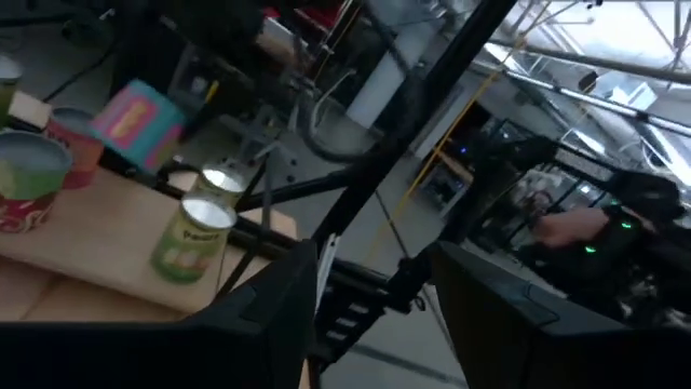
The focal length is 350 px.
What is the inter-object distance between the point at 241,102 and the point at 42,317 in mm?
306

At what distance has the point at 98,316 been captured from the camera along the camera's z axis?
38.9cm

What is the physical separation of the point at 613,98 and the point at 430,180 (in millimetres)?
2488

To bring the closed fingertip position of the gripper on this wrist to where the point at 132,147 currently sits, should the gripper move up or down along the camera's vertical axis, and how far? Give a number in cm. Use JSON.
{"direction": "up", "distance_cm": 5.8}

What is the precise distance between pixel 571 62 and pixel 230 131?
413.9cm

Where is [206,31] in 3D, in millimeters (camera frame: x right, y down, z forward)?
(-95, -111, 233)

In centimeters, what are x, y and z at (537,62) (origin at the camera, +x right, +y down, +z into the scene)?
(258.3, -185.6, 473.8)

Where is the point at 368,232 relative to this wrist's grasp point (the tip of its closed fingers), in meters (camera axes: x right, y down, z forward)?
(0.184, 0.305, 3.174)

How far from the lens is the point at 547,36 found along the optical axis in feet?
14.360

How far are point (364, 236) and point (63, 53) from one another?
2825mm

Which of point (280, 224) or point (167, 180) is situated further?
point (280, 224)

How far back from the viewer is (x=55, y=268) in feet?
1.199

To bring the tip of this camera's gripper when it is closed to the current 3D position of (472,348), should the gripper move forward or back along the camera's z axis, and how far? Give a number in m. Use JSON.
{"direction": "back", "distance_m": 0.029}

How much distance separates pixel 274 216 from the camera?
80.2 cm

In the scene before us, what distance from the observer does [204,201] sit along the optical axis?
0.429 meters

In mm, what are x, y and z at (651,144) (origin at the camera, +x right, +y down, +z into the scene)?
(3871, -688, 4414)

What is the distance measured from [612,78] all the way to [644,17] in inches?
42.49

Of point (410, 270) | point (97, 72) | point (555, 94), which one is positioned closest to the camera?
point (410, 270)

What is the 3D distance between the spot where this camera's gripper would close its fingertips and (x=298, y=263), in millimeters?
33

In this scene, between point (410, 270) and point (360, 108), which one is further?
point (360, 108)

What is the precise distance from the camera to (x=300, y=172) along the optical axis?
3.267 meters

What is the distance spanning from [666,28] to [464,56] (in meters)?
4.257

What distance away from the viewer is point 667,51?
3504mm

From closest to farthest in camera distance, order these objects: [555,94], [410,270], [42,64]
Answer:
[410,270]
[42,64]
[555,94]

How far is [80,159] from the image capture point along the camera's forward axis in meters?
0.431

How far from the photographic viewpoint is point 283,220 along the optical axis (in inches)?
31.79

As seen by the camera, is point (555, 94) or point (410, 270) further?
point (555, 94)
